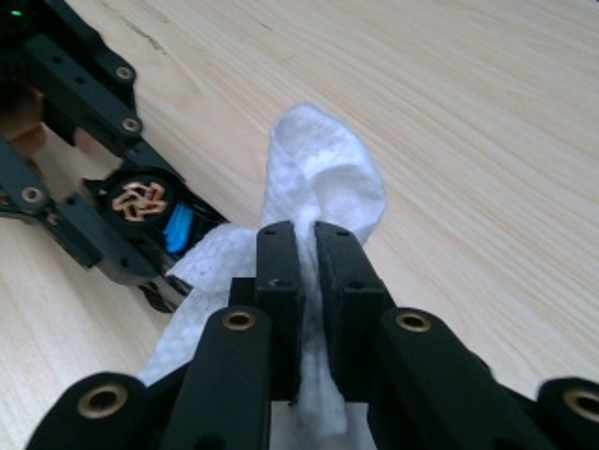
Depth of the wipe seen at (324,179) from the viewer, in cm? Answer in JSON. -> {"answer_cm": 14.8}
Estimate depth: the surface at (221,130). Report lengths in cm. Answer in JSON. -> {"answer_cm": 24.5}
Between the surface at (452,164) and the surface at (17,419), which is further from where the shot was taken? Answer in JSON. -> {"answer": "surface at (452,164)"}
